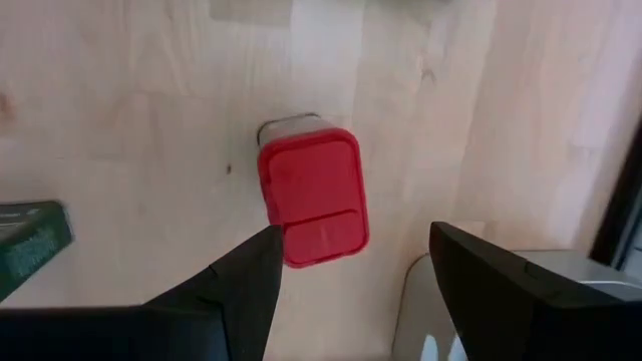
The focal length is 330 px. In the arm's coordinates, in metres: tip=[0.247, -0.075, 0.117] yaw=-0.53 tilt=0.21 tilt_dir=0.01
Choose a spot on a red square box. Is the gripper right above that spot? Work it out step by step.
Red square box: at (312, 196)
Going straight down, the gripper lands at: (328, 198)
Gap right in the image ~ -0.008 m
Gap up in the image ~ 0.001 m
Image right, in the arm's axes = (cos(yaw), sin(yaw)) = (cos(-0.53), sin(-0.53)) = (0.863, -0.506)
Image up, in the arm's axes = (-sin(yaw), cos(yaw)) = (0.506, 0.863)
Move = gap right * image right + gap up * image up = -0.008 * (0.863, -0.506) + 0.001 * (0.506, 0.863) = (-0.006, 0.005) m
New position = tip + move = (0.247, -0.075) + (-0.006, 0.005) = (0.241, -0.070) m
Distance to move = sqrt((-0.006)**2 + 0.005**2) = 0.008 m
Lined up (within 0.02 m)? 0.008 < 0.02, so yes
